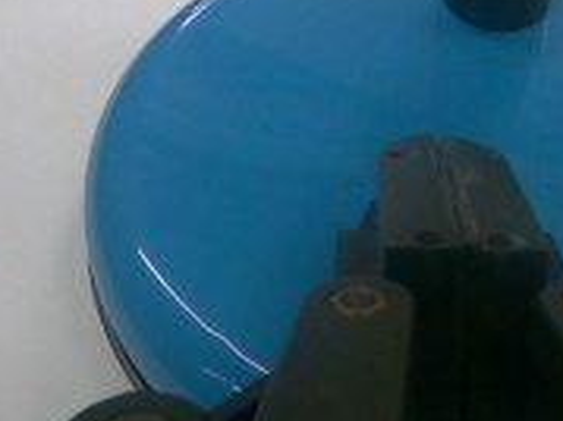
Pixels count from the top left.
Tell me the distance from the camera to the surface at x=161, y=325. Answer in inches. Digits only. 4.5
Tell me the distance from the camera to the surface at x=391, y=252. Answer in inches. Digits only. 3.1
Tell me the distance from the camera to the surface at x=61, y=337. Answer in inches. Digits only. 5.4
Tell me the distance from the camera to the surface at x=501, y=98. Answer in inches. Digits only. 5.2
Tell me the distance from the camera to the surface at x=215, y=265. Answer in inches. Digits only. 4.6
